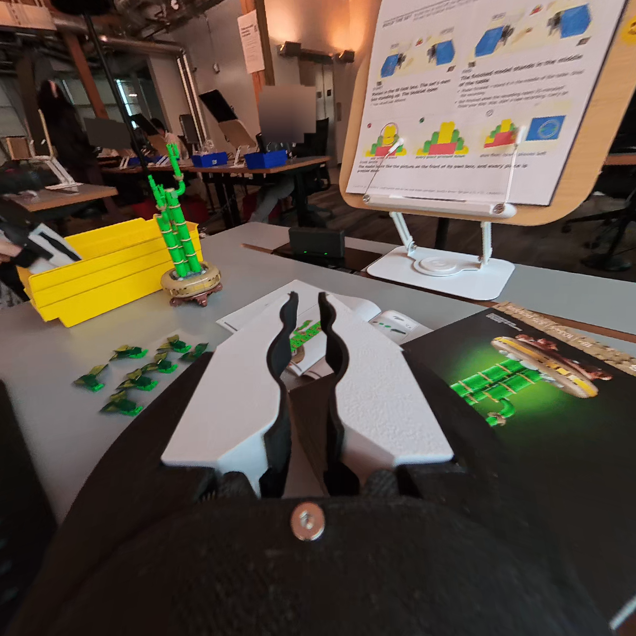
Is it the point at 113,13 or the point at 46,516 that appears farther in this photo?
the point at 113,13

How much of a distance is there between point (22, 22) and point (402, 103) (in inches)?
287.93

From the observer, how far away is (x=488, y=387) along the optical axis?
0.225 m

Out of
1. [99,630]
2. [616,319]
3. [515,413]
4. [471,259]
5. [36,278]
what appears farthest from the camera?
[471,259]

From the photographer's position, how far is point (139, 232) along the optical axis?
0.682 meters

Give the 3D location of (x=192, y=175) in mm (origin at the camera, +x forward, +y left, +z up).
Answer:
(3134, 1380, 1551)

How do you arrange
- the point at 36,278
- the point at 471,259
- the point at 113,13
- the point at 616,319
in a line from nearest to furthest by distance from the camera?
the point at 616,319 < the point at 36,278 < the point at 471,259 < the point at 113,13

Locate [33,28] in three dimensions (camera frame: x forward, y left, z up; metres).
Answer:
(4.421, 4.419, 4.501)

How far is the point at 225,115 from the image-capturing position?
2278mm

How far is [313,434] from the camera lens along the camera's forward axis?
211 millimetres

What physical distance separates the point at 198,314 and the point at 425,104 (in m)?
0.464

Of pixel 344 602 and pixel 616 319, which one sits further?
pixel 616 319

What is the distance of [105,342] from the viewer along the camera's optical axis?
1.435 feet

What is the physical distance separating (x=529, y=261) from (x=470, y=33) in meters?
2.196

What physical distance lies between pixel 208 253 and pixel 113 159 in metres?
5.658

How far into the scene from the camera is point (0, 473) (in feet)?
0.805

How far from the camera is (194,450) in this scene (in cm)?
6.5

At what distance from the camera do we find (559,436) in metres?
0.187

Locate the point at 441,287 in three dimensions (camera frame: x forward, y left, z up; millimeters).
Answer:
(479, -201, 50)

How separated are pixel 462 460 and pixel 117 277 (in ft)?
1.962

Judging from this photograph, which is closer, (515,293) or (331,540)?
(331,540)

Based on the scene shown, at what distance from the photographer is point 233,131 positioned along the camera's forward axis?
2.368m

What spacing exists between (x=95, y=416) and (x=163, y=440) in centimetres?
33.7
